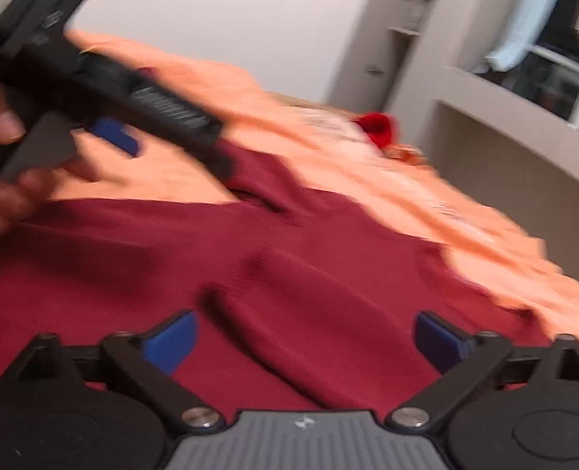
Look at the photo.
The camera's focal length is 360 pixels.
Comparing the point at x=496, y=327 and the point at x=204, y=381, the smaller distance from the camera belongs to the point at x=204, y=381.
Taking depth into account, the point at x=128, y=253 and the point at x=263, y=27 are one hundred seventy-seven centimetres apart.
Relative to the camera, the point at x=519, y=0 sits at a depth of one hundred fifty-eight centimetres.
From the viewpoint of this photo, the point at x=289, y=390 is eighteen centimetres away.
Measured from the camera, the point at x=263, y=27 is one hundred sixty-two centimetres away.
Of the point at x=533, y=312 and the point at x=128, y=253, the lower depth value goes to the point at x=128, y=253.
